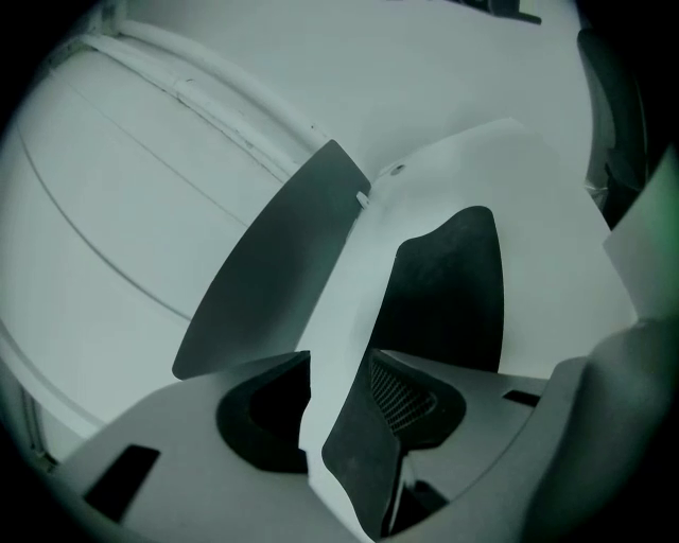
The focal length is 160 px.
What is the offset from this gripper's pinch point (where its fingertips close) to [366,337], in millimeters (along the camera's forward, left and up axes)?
(166, -39, -63)

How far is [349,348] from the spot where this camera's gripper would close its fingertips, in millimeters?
199

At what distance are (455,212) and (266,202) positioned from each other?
0.536 m

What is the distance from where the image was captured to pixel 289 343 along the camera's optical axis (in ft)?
1.260

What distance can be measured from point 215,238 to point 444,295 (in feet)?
1.810

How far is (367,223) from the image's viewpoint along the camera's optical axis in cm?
48.8

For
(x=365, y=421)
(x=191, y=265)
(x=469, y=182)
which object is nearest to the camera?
(x=365, y=421)

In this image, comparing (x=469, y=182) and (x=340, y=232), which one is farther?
(x=340, y=232)

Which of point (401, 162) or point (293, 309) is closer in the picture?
point (293, 309)

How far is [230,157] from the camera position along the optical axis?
0.396 m

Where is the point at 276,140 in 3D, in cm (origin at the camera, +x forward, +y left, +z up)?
(46.6, 23.6, 49.2)

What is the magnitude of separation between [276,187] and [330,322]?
0.486 m

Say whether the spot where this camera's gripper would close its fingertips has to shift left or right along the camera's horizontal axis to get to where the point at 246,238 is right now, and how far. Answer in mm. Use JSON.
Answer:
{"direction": "left", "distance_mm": 213}

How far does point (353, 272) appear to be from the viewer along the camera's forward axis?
40.9 centimetres

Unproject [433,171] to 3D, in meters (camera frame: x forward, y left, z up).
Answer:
(0.390, -0.277, 0.306)

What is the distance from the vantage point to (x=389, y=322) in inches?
9.80

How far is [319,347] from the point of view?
1.127 feet

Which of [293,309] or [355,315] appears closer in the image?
[355,315]

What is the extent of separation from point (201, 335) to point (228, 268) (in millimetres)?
148

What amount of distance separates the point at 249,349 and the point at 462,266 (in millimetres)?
434

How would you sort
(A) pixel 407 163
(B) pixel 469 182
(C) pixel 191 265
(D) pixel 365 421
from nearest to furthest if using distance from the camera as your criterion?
(D) pixel 365 421 < (B) pixel 469 182 < (C) pixel 191 265 < (A) pixel 407 163

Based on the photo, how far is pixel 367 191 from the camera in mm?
574

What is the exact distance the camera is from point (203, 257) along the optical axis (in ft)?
1.191

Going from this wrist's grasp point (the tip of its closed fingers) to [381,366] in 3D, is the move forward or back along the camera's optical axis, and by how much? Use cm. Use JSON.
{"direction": "back", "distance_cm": 2.8}

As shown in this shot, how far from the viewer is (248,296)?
31.9 cm

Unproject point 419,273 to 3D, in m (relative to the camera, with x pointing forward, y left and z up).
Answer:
(0.254, -0.134, 0.001)

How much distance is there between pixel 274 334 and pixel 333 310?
157 mm
